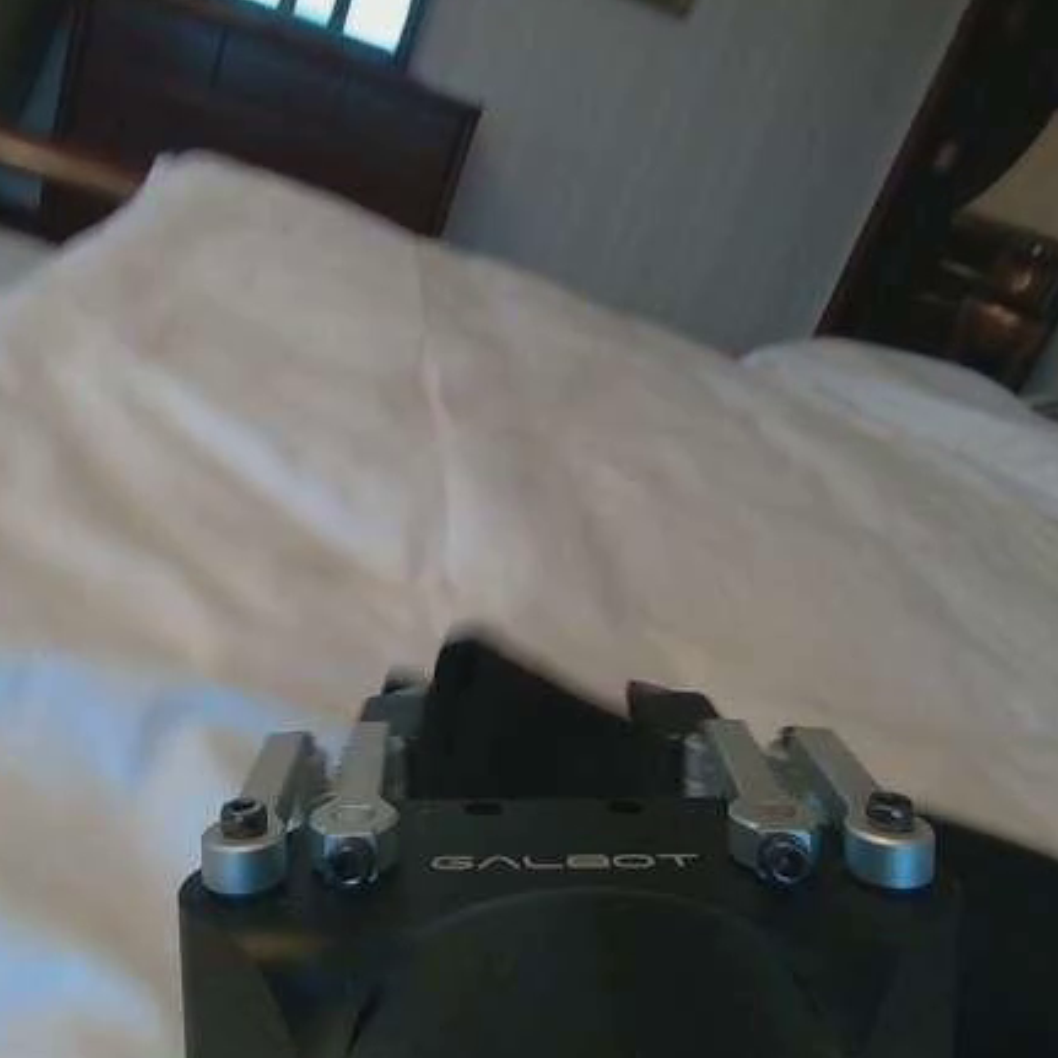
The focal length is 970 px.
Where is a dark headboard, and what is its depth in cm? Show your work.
Location: (170, 69)
Edges: (70, 57), (464, 159)
Size in the image = sqrt((464 - 70)^2 + (159 - 57)^2) = 407 px
Physical size ≈ 112.7 cm
Distance from the camera = focal length * physical size / size in the image = 970 * 112.7 / 407 = 268.6 cm
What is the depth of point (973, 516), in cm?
93.0
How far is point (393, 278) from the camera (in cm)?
100.5
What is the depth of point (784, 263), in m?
3.64
